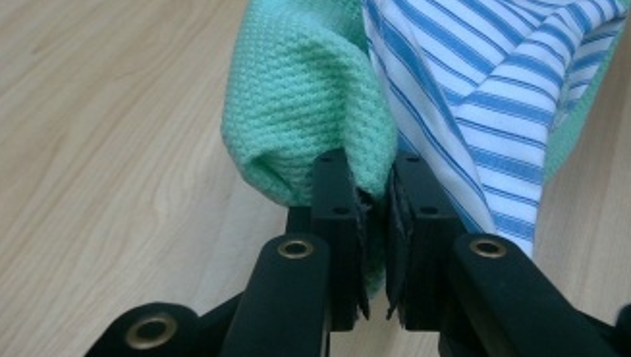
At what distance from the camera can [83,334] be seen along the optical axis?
183mm

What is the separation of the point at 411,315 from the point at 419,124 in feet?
0.158

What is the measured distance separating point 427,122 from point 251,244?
11.9 cm

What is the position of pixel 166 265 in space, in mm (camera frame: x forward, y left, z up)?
(196, 69, -40)

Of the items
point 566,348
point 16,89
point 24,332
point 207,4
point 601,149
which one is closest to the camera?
point 566,348

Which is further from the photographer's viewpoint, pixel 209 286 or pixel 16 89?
pixel 16 89

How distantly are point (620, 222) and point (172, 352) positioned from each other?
0.215 m

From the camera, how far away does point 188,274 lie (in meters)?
0.193

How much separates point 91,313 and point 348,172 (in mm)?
154

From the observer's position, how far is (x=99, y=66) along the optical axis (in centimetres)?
26.3

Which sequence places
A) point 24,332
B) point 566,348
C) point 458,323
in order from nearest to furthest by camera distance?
point 566,348 → point 458,323 → point 24,332

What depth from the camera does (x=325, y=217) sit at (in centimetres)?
7.8

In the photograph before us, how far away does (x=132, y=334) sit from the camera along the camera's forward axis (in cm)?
5.9

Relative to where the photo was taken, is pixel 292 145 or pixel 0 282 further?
pixel 0 282

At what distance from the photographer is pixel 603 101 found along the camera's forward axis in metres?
0.229

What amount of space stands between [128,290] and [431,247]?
0.527 feet

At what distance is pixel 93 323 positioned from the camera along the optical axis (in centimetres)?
18.5

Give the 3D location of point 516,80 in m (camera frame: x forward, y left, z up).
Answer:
(0.111, -0.054, 0.027)

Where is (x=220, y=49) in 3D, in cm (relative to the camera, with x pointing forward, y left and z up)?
(26.4, 5.8, 8.0)

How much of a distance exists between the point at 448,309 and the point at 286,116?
56 millimetres

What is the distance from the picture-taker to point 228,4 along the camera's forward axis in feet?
0.936

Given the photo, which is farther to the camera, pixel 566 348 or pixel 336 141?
pixel 336 141

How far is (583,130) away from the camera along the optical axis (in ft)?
0.722
